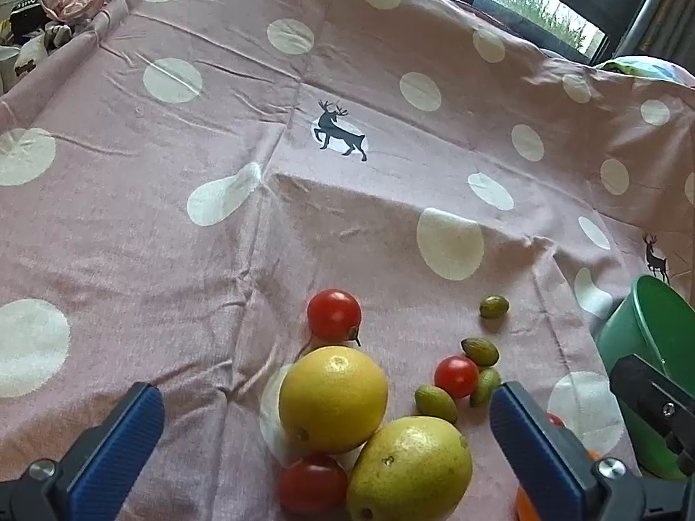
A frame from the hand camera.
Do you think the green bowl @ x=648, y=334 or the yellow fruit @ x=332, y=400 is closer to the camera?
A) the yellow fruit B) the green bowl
A) the yellow fruit
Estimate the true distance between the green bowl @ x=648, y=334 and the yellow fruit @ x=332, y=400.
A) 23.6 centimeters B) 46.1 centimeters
A) 23.6 centimeters
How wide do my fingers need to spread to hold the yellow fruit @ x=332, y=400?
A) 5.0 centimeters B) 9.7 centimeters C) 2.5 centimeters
A) 5.0 centimeters
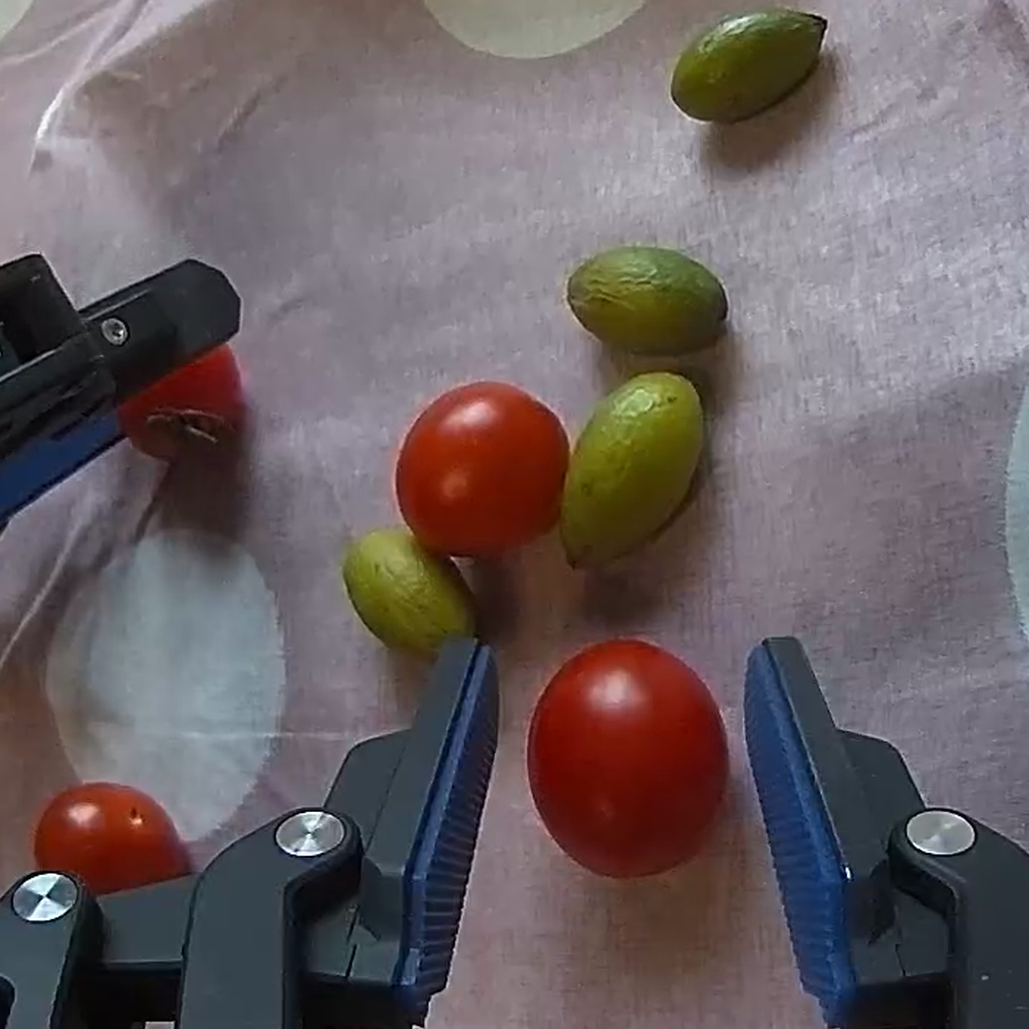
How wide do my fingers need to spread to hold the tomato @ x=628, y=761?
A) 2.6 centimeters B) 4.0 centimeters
A) 2.6 centimeters
